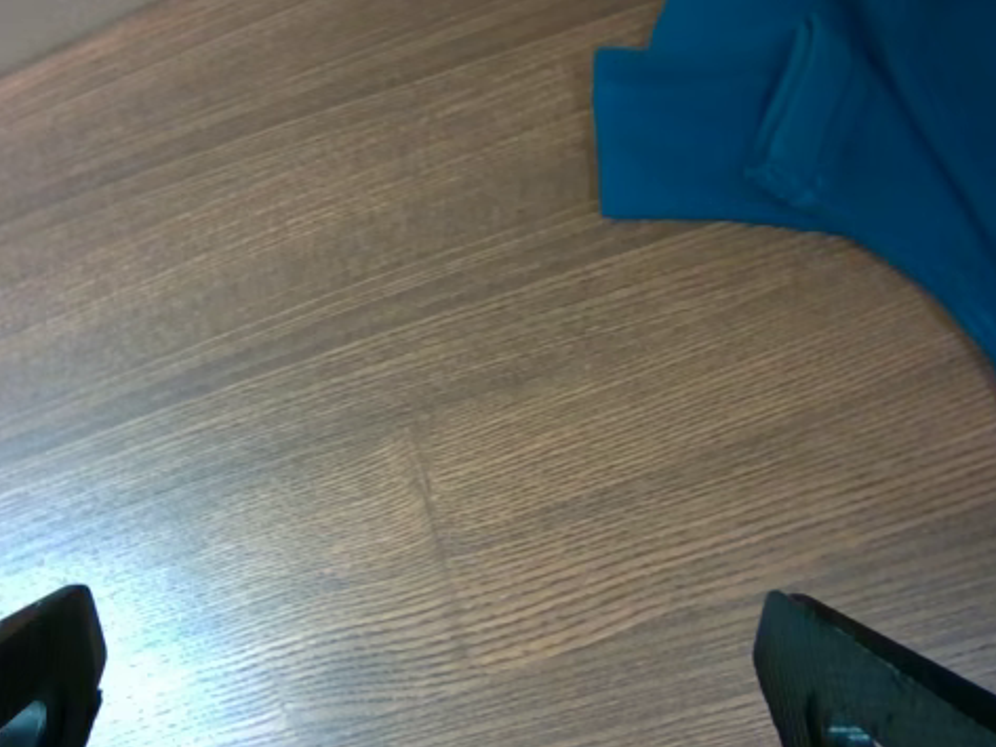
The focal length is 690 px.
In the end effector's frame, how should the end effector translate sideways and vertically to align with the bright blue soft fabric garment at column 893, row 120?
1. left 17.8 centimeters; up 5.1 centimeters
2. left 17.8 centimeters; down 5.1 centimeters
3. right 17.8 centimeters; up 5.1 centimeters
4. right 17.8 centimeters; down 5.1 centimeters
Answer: 3
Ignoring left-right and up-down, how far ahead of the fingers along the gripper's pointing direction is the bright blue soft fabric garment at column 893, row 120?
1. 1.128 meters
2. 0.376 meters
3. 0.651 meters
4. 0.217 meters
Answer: 4
